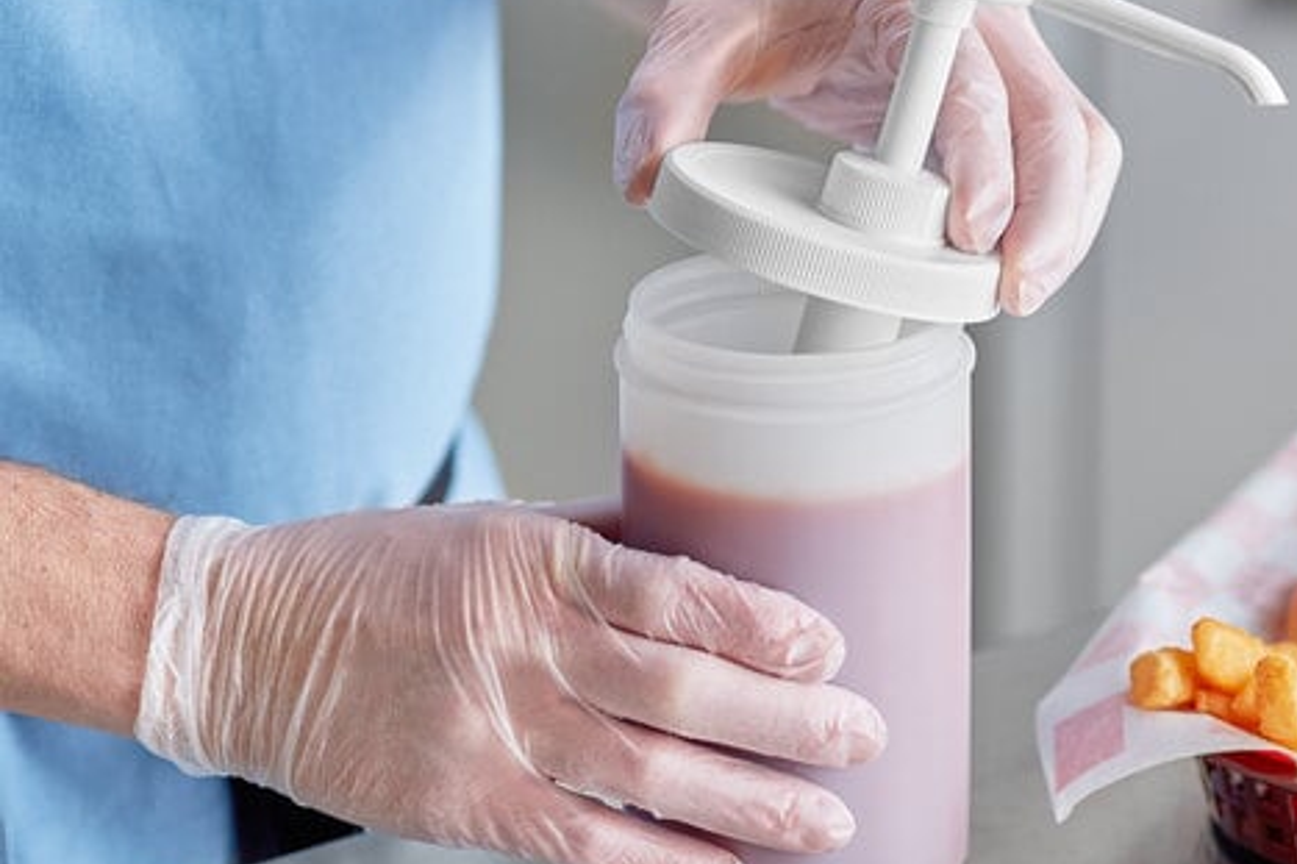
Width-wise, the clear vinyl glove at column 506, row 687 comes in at 9 centimeters.
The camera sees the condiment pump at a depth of 119 centimeters.
